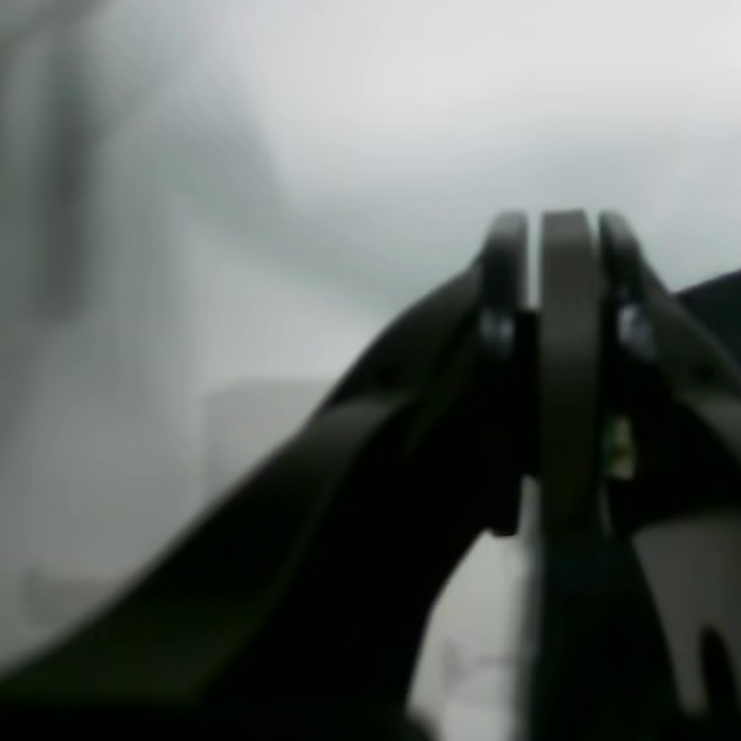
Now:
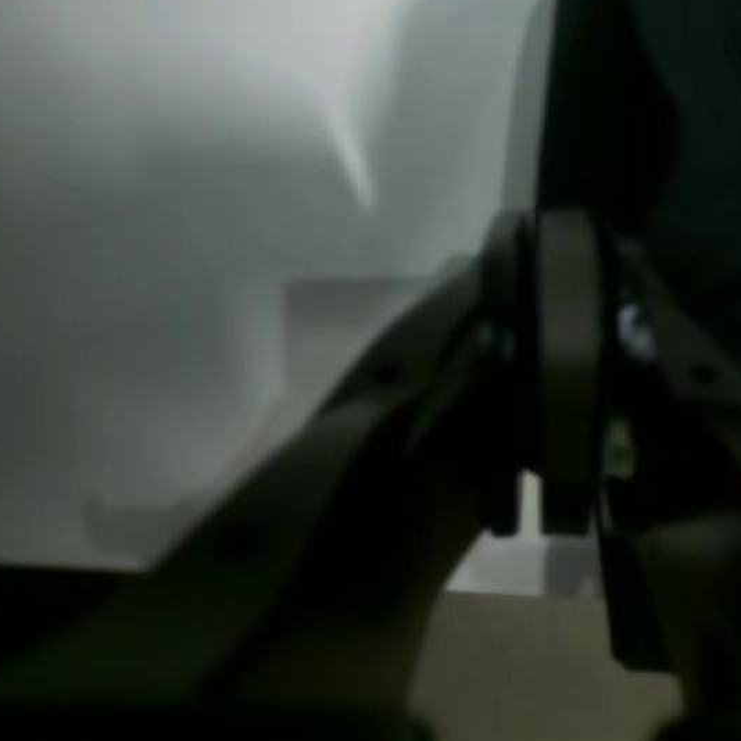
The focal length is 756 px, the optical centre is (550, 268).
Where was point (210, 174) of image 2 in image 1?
hidden
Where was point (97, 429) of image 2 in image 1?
out of view
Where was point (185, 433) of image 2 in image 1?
out of view
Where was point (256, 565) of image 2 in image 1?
on the gripper
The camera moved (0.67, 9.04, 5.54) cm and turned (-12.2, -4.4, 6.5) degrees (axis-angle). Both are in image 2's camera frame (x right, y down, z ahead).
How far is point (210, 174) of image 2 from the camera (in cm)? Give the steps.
In image 1: hidden, so can't triangulate
Depth ≈ 18.8 cm
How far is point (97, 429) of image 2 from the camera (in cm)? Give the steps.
In image 1: out of view, so can't triangulate
Depth ≈ 20.7 cm
